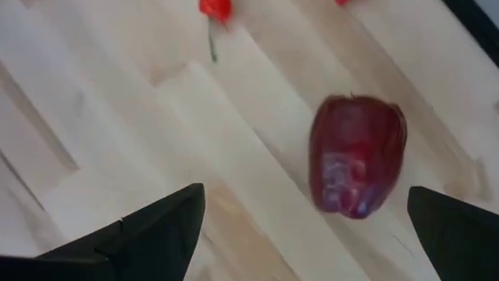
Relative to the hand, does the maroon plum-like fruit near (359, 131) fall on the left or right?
Right, judging by the image.
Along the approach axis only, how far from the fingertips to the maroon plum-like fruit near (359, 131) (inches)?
Around 2.6 inches to go.
